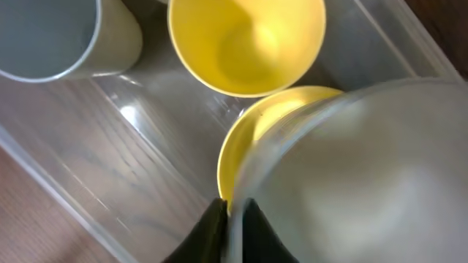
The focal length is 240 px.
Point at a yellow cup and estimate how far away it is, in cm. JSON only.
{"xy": [245, 44], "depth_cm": 19.5}
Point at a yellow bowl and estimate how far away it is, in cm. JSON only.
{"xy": [252, 139], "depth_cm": 20.2}
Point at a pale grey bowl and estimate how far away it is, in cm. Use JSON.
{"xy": [365, 175], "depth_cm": 13.5}
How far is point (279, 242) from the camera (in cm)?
6.1
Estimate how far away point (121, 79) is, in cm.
21.6
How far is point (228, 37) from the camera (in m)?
0.19
